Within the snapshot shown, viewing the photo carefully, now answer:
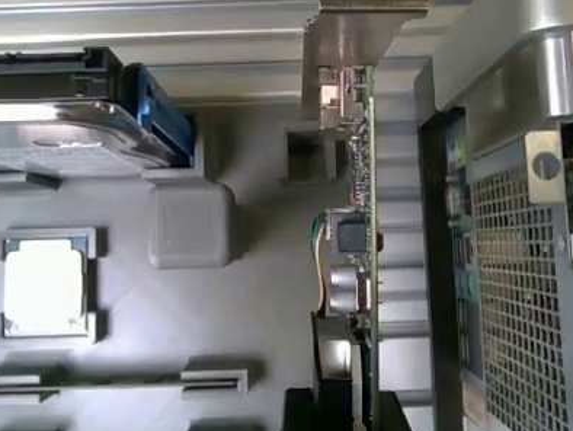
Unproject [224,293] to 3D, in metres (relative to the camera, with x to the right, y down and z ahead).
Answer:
(-0.036, 0.045, 0.339)

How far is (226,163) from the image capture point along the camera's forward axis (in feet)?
1.127

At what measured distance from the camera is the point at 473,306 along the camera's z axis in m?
0.305

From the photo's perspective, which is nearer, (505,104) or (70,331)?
(505,104)

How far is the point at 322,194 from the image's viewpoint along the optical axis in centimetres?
34.0

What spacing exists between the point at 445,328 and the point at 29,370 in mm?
236

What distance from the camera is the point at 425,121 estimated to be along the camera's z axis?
1.064 feet

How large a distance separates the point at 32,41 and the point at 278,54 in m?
0.155

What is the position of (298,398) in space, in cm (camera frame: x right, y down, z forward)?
(0.3, 4.3, 13.7)

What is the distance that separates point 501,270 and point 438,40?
0.161 meters

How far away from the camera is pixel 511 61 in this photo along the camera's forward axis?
211 mm

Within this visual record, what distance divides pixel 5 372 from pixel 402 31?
1.003ft

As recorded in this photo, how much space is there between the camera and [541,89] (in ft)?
0.623

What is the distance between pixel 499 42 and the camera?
204 mm

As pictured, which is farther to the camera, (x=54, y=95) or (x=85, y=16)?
(x=85, y=16)

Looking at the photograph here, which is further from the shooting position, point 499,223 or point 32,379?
point 32,379

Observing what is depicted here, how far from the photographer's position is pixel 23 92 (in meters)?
0.193

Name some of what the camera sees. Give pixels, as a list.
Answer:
- upright gpu (362, 204)
